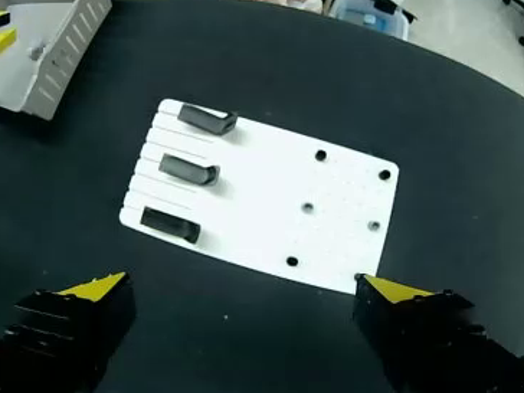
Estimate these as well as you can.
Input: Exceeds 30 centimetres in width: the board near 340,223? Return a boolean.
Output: False
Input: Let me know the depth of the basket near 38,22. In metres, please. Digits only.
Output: 0.420
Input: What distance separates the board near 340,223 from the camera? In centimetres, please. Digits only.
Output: 32.1
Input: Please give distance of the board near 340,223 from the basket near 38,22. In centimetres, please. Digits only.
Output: 60.0
